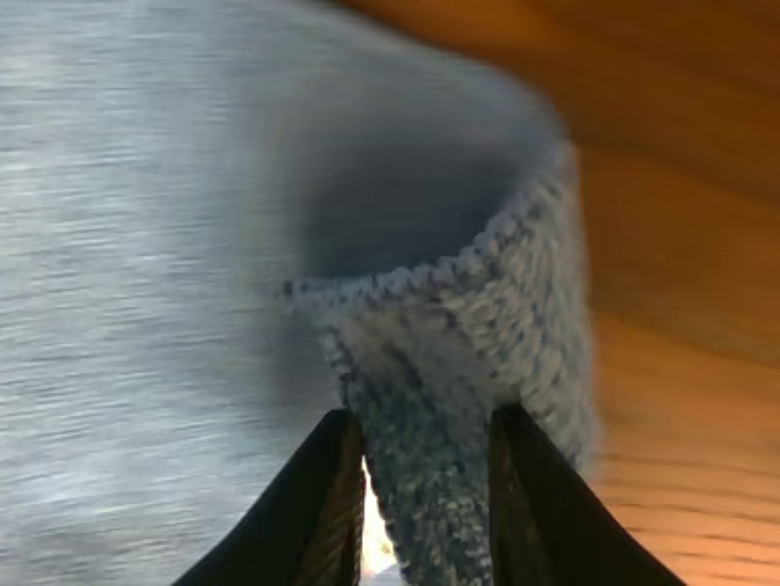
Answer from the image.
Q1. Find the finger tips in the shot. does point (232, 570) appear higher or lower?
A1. Lower.

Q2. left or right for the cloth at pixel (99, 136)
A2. Left.

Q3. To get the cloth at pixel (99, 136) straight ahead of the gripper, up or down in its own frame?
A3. Up.

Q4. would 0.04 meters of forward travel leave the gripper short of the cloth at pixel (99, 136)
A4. No.

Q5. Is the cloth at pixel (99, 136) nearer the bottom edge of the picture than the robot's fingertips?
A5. No.

